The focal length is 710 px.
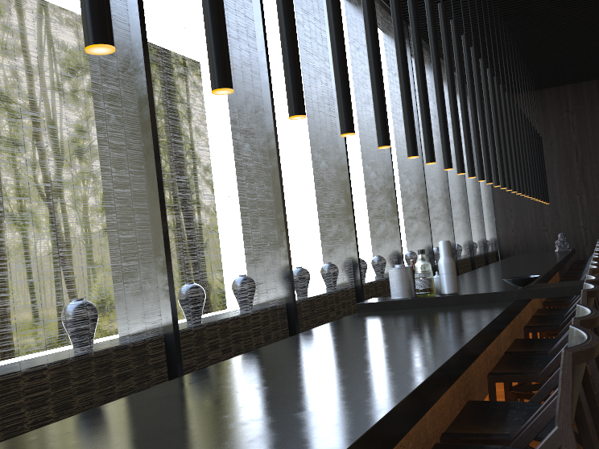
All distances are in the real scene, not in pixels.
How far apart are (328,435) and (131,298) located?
7.69 ft

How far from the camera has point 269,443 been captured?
1.58 meters

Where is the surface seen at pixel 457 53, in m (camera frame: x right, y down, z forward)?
(1.25, -1.35, 5.63)

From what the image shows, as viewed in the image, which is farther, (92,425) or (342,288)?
(342,288)

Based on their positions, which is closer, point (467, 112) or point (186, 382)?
point (186, 382)

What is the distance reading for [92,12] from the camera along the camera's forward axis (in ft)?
4.84

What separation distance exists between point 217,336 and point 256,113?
1.75m

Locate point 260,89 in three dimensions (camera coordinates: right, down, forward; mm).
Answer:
(-274, -951, 5077)

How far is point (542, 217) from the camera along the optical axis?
14.3 m

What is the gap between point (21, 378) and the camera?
278cm

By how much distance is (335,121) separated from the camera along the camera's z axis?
6476 mm

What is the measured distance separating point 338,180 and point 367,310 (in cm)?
208

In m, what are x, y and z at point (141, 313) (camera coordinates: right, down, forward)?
(-0.82, 0.46, 3.71)

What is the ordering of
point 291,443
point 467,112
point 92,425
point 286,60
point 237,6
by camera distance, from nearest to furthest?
point 291,443
point 92,425
point 286,60
point 237,6
point 467,112

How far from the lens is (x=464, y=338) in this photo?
2.88m

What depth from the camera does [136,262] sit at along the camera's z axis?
352 cm

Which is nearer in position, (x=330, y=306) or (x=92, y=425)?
(x=92, y=425)

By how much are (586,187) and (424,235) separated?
251 inches

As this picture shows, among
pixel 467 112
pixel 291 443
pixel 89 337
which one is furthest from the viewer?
pixel 467 112

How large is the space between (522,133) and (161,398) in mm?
8665

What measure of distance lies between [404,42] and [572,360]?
2.63 meters

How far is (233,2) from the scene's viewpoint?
4.85 m

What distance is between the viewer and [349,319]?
4.23 metres
